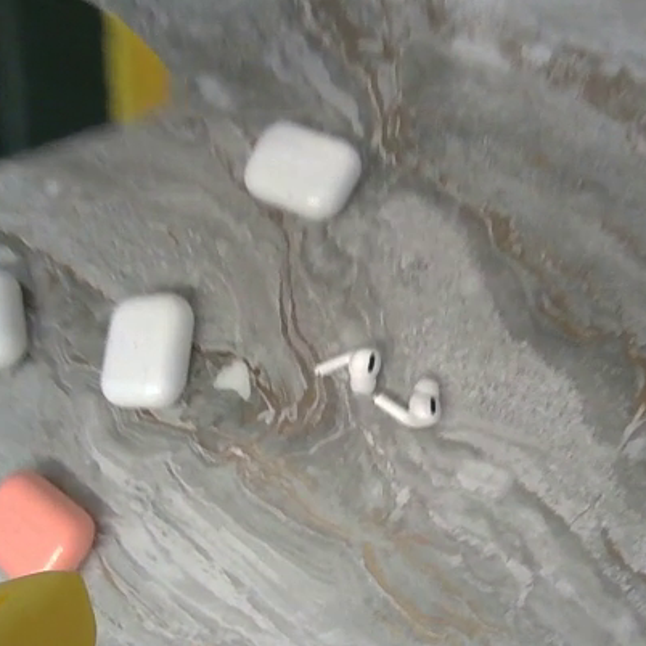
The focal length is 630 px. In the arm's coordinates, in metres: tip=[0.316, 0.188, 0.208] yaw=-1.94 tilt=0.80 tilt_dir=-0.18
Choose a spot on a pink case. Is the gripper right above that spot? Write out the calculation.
Pink case: at (31, 529)
Going straight down, the gripper lands at: (486, 575)
Offset right in the image ≈ -0.213 m
Offset up in the image ≈ 0.022 m
Image right, in the arm's axes = (cos(yaw), sin(yaw)) = (cos(-1.94), sin(-1.94)) = (-0.361, -0.933)
Image up, in the arm's axes = (-sin(yaw), cos(yaw)) = (0.933, -0.361)
Move = offset right * image right + offset up * image up = -0.213 * (-0.361, -0.933) + 0.022 * (0.933, -0.361) = (0.097, 0.191) m
Target = tip + move = (0.316, 0.188) + (0.097, 0.191) = (0.413, 0.379) m
Distance to move = sqrt(0.097^2 + 0.191^2) = 0.214 m
Lined up (within 0.02 m)? 0.214 >= 0.02, so no
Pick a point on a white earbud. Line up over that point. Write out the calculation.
White earbud: at (420, 413)
Going straight down, the gripper lands at: (486, 575)
Offset right in the image ≈ -0.024 m
Offset up in the image ≈ 0.069 m
Image right, in the arm's axes = (cos(yaw), sin(yaw)) = (cos(-1.94), sin(-1.94)) = (-0.361, -0.933)
Image up, in the arm's axes = (-sin(yaw), cos(yaw)) = (0.933, -0.361)
Move = offset right * image right + offset up * image up = -0.024 * (-0.361, -0.933) + 0.069 * (0.933, -0.361) = (0.073, -0.003) m
Target = tip + move = (0.316, 0.188) + (0.073, -0.003) = (0.389, 0.185) m
Distance to move = sqrt(0.073^2 + (-0.003)^2) = 0.073 m
Lined up before the move (within 0.02 m)? 0.073 >= 0.02, so no
